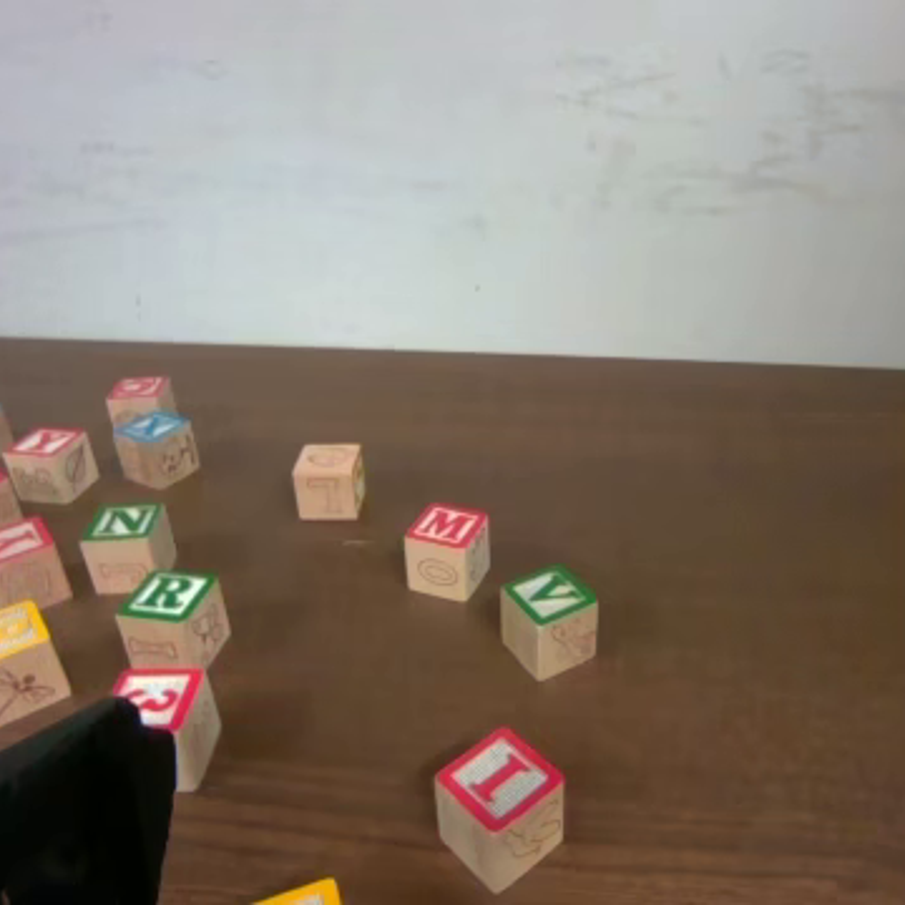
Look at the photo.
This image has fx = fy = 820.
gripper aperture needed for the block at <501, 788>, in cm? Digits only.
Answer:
4.4
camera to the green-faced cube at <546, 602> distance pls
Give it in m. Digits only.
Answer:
0.333
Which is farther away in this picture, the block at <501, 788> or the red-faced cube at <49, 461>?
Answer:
red-faced cube
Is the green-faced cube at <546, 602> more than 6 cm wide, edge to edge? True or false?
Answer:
false
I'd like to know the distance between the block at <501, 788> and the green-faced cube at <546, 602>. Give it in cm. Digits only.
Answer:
9.1
